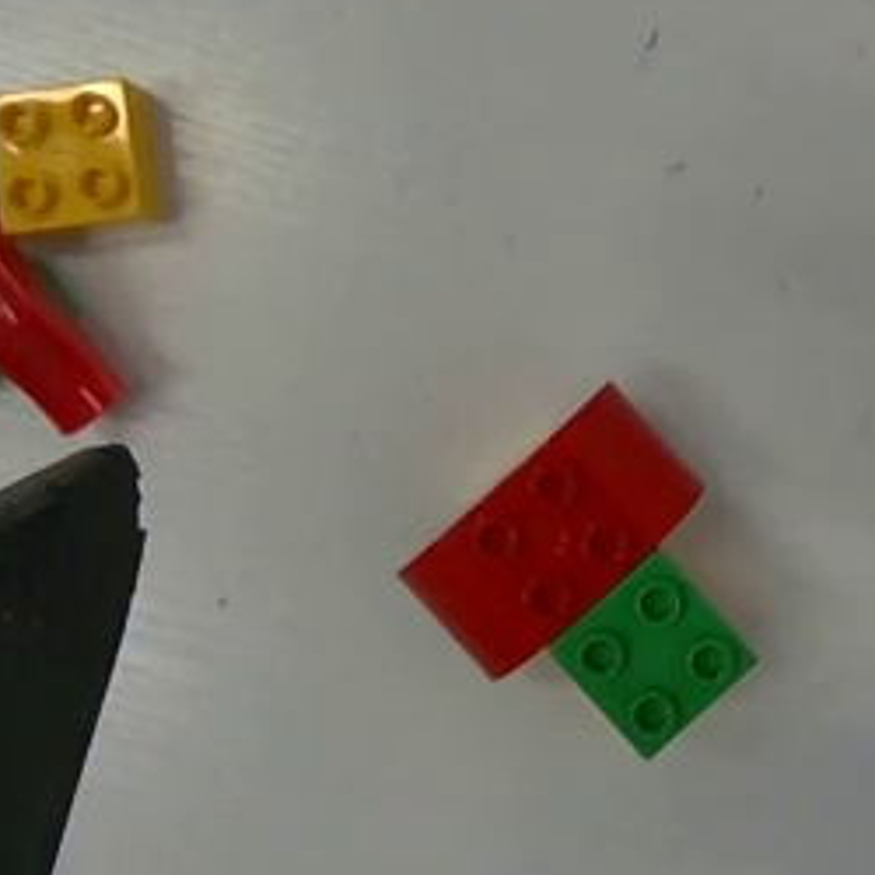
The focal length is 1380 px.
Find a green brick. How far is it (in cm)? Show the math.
Position in the image: (656, 652)
Edges: (606, 600), (703, 711)
Apparent size = √((703 − 606)² + (711 − 600)²) = 147 px
Real size ≈ 3.0 cm
Distance from the camera = focal length × real size ÷ apparent size = 1380 × 3.0 ÷ 147 = 28.2 cm
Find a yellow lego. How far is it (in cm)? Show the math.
Position in the image: (71, 145)
Edges: (68, 90), (82, 226)
Apparent size = √((82 − 68)² + (226 − 90)²) = 137 px
Real size ≈ 3.0 cm
Distance from the camera = focal length × real size ÷ apparent size = 1380 × 3.0 ÷ 137 = 30.2 cm
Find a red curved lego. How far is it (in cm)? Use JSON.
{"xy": [15, 320], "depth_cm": 29.7}
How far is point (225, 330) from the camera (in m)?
0.321
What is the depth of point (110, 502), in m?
0.142
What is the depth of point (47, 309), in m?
0.300
